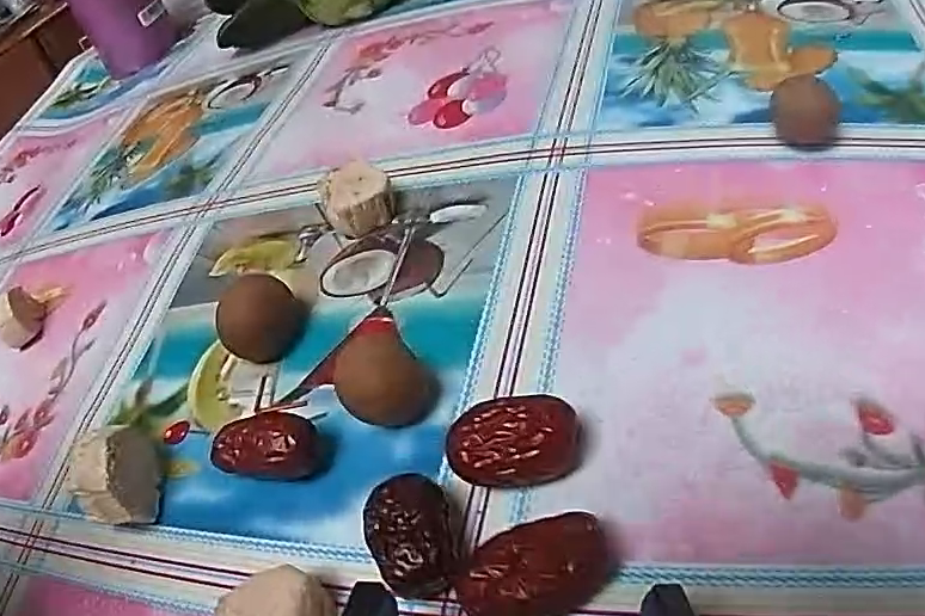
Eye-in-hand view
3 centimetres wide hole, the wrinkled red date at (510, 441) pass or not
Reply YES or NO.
YES

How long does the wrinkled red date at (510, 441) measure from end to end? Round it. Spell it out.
three centimetres

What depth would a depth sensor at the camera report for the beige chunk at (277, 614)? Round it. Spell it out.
fourteen centimetres

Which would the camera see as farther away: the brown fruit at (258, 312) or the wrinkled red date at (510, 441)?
the brown fruit

